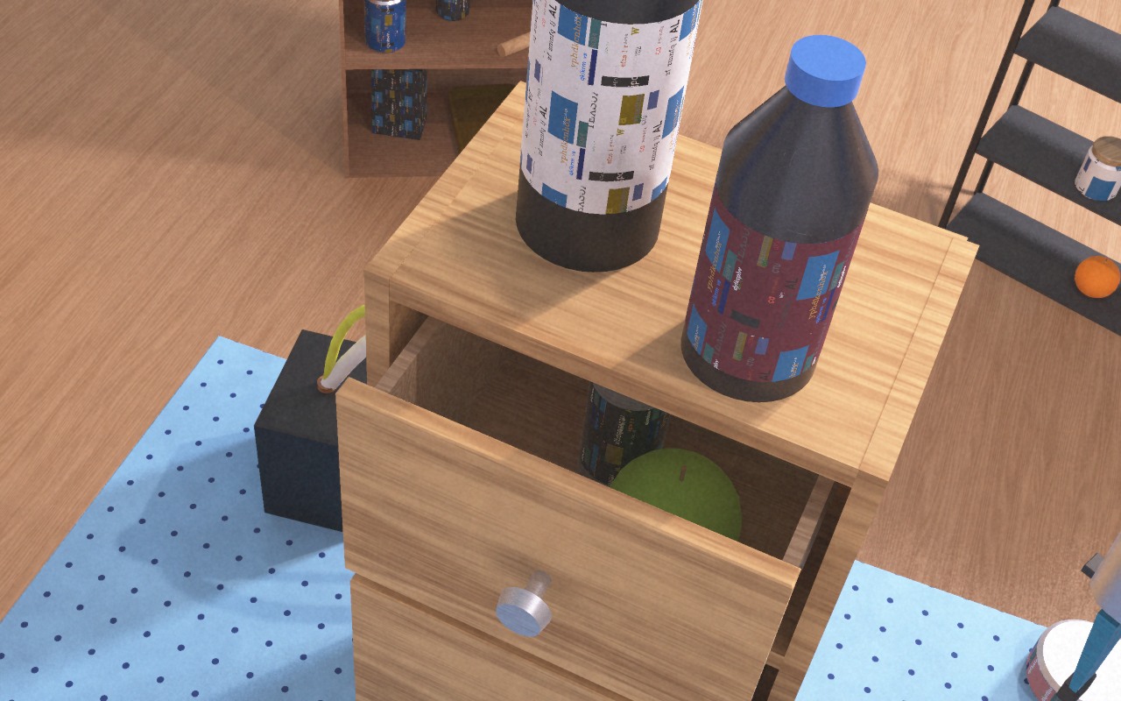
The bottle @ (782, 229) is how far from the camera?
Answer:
Estimated at 58 centimetres.
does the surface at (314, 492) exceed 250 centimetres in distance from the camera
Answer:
No
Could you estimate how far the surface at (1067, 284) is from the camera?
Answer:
268 centimetres, roughly.
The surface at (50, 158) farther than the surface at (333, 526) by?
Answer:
I'd say 148 centimetres.
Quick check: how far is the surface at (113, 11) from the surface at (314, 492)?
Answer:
Approximately 216 centimetres.
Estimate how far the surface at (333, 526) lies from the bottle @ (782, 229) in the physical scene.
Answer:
Best guess: 72 centimetres.
